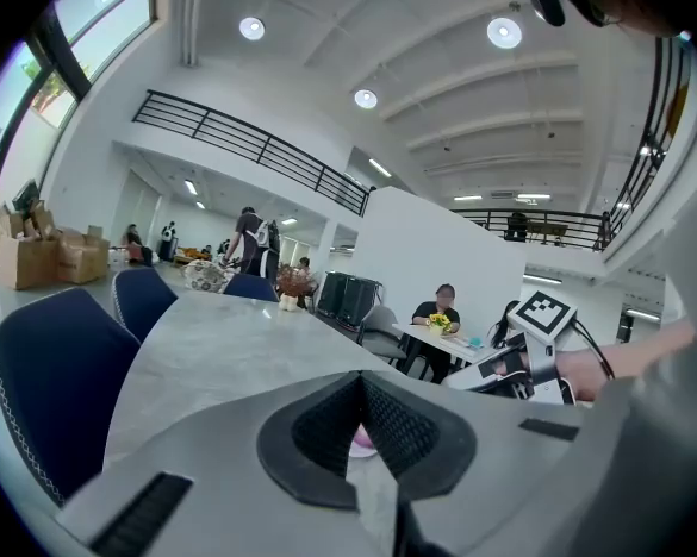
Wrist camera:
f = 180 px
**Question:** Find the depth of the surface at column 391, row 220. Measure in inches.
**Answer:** I'd estimate 157.8 in.

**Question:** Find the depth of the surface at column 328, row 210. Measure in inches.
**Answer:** I'd estimate 170.6 in.

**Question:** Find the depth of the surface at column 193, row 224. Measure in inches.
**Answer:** I'd estimate 213.6 in.

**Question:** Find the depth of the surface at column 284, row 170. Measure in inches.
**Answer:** I'd estimate 148.3 in.

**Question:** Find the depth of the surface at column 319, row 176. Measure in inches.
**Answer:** I'd estimate 164.2 in.

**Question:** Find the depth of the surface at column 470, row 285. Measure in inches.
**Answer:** I'd estimate 98.5 in.

